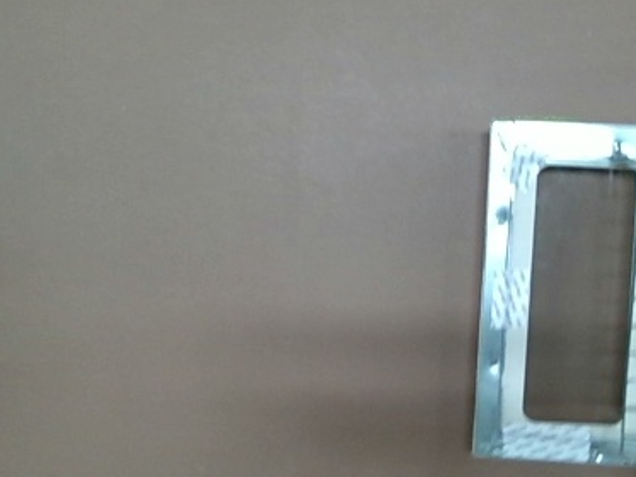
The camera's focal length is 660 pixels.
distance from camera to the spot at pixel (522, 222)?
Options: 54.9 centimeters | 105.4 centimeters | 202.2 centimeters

54.9 centimeters

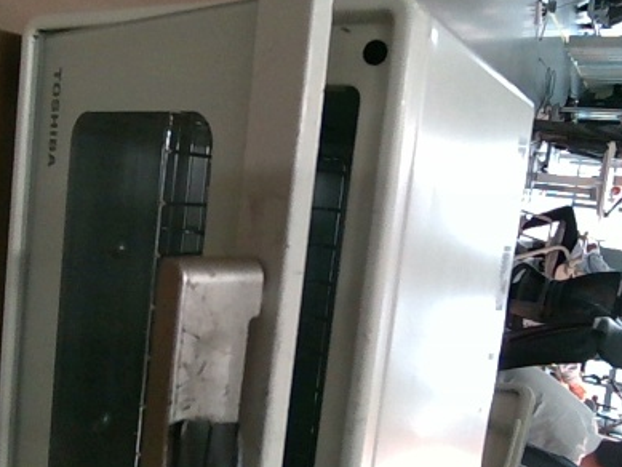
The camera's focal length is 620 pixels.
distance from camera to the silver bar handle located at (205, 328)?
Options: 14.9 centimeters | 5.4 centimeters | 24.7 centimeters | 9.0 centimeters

14.9 centimeters

